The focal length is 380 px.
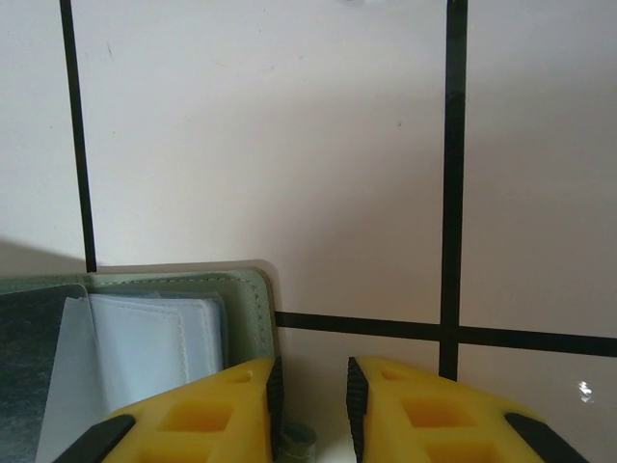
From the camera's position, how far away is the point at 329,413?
9.5cm

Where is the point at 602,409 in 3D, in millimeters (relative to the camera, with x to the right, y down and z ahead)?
(60, 35, 77)

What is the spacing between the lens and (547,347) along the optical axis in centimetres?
7.8

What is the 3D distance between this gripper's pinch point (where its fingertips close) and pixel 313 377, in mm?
2

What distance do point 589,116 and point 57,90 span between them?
0.13m

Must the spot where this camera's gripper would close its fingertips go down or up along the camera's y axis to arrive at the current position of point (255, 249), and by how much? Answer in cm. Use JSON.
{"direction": "up", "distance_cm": 3.1}

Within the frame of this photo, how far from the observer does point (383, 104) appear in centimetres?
8.1

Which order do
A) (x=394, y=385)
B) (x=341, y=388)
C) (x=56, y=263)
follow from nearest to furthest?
(x=394, y=385) < (x=341, y=388) < (x=56, y=263)

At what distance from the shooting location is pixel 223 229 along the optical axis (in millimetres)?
97

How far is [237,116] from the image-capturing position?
0.09 meters

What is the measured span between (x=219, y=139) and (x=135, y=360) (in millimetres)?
64

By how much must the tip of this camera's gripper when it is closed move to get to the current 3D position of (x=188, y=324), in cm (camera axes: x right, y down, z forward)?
(-3.2, -1.2, 0.2)

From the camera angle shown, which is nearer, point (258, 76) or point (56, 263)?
point (258, 76)

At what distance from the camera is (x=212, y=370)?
9.6 cm

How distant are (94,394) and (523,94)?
0.13 metres

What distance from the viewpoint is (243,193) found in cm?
9.4

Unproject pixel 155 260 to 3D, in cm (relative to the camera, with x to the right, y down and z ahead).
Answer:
(-4.2, 0.7, 10.5)

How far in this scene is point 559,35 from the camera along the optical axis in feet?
0.23

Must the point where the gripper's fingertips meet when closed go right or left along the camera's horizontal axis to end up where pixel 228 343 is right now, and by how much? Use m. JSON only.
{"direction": "left", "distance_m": 0.023}

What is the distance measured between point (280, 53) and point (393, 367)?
0.07 metres

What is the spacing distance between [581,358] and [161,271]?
0.328 feet

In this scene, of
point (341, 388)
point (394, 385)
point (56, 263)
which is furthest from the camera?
point (56, 263)

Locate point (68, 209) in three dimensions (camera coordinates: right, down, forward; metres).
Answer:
(-0.071, -0.008, 0.112)

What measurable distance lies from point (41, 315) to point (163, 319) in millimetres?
37

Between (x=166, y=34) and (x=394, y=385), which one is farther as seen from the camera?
(x=166, y=34)

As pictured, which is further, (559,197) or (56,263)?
(56,263)

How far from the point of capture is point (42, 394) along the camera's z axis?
0.11 meters
